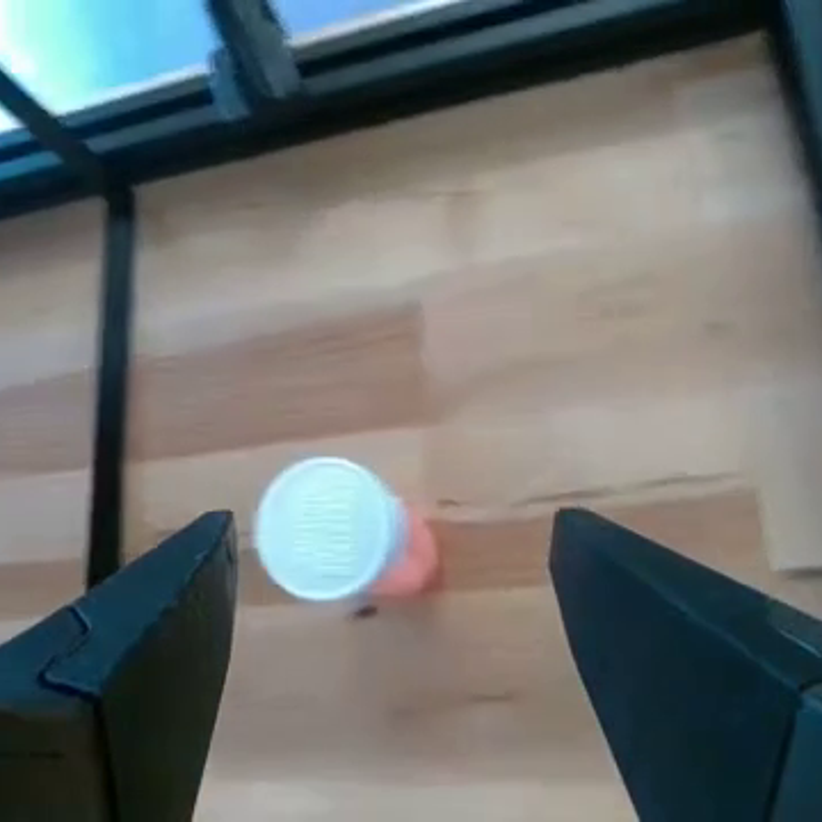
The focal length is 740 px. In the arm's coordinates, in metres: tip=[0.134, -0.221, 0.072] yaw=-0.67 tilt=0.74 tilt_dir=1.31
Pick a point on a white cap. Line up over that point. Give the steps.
White cap: at (329, 517)
Spot straight below the gripper: (496, 584)
Gap right in the picture ≈ -0.020 m
Gap up in the picture ≈ 0.008 m
Picture right, in the arm's axes = (cos(yaw), sin(yaw)) = (cos(-0.67), sin(-0.67)) = (0.784, -0.621)
Picture up, in the arm's axes = (-sin(yaw), cos(yaw)) = (0.621, 0.784)
Move = gap right * picture right + gap up * picture up = -0.020 * (0.784, -0.621) + 0.008 * (0.621, 0.784) = (-0.011, 0.019) m
Goal = tip + move = (0.134, -0.221) + (-0.011, 0.019) = (0.123, -0.202) m
Distance to move = sqrt((-0.011)^2 + 0.019^2) = 0.022 m
Lined up to begin with (within 0.02 m)? 0.022 >= 0.02, so no
